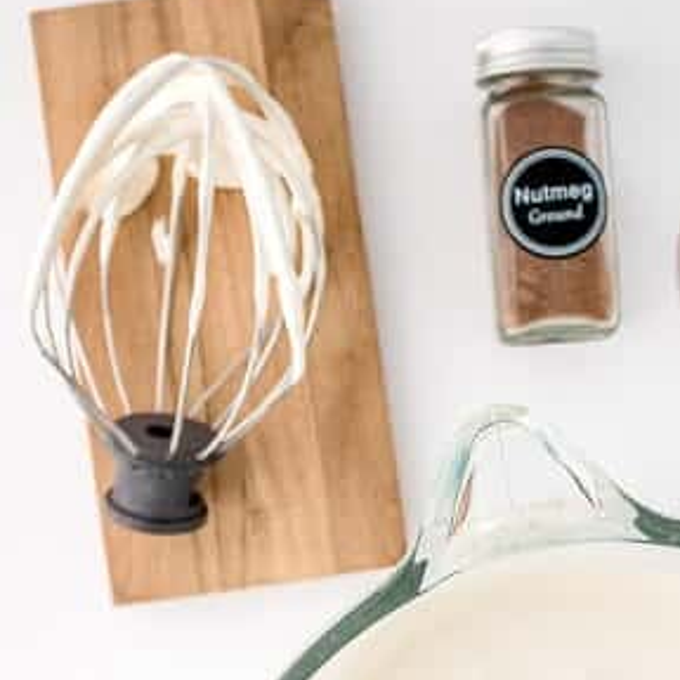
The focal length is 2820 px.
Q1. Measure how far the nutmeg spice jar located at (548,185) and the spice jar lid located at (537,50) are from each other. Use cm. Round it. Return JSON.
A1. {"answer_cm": 5}

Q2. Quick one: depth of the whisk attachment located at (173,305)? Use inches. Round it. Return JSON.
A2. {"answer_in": 39}

